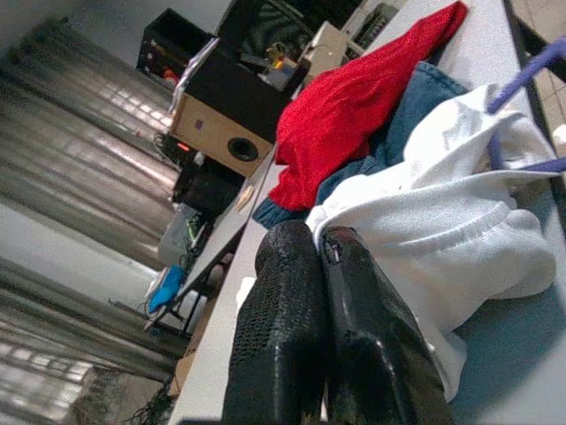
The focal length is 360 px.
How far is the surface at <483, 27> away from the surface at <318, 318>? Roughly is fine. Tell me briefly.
Straight line: 422 millimetres.
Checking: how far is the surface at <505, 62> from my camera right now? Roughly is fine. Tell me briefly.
The camera is 306 millimetres from the surface at <505, 62>.
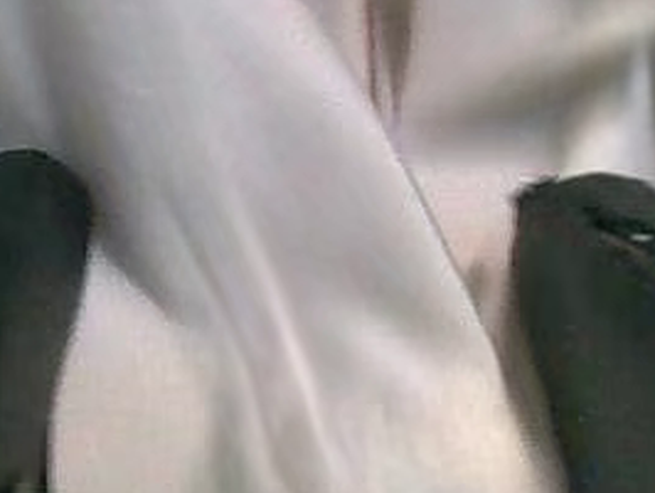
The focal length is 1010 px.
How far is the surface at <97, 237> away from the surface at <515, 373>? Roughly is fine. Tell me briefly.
Straight line: 42 millimetres.
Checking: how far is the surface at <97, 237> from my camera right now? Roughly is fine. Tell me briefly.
The camera is 99 millimetres from the surface at <97, 237>.
